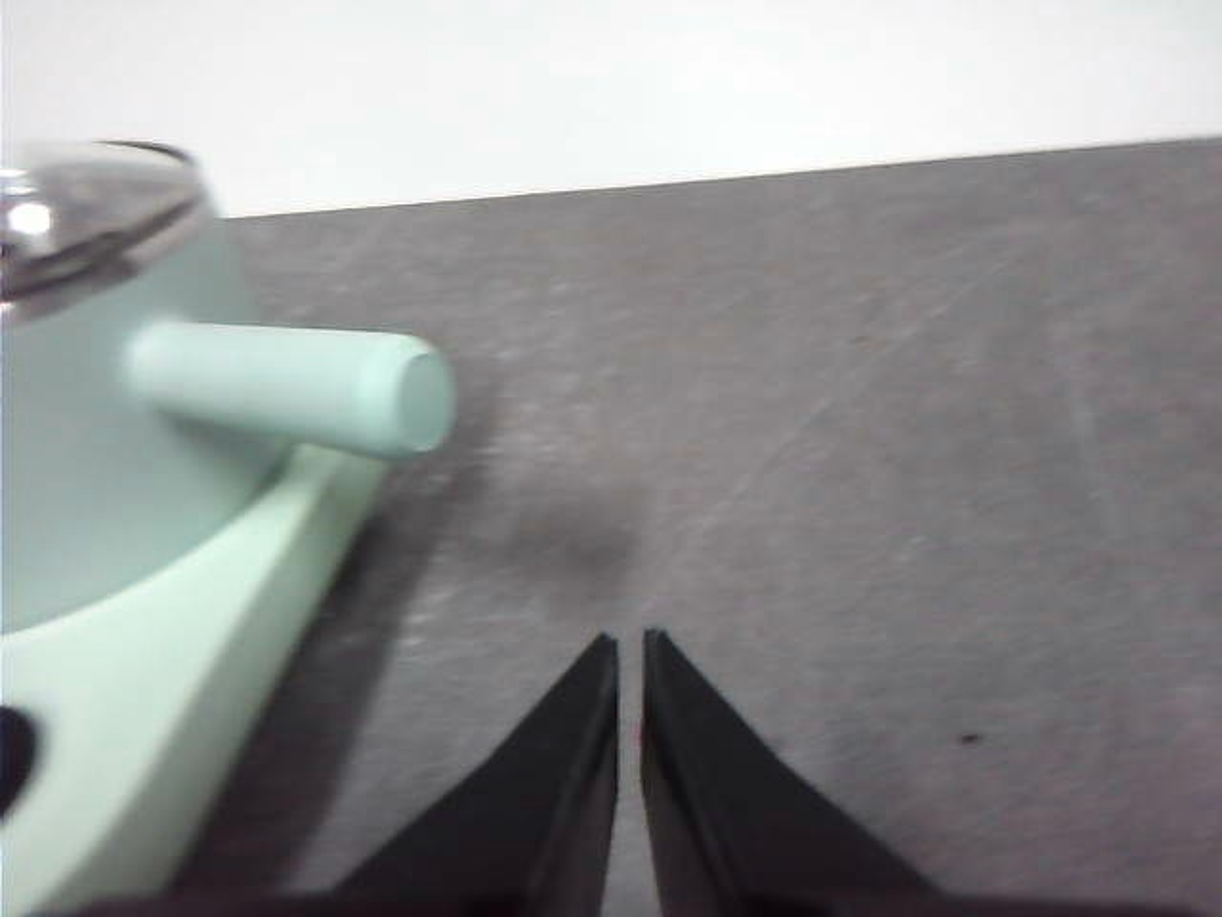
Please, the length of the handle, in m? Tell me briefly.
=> About 0.087 m, I think.
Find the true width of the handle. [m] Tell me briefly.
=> About 0.027 m across.
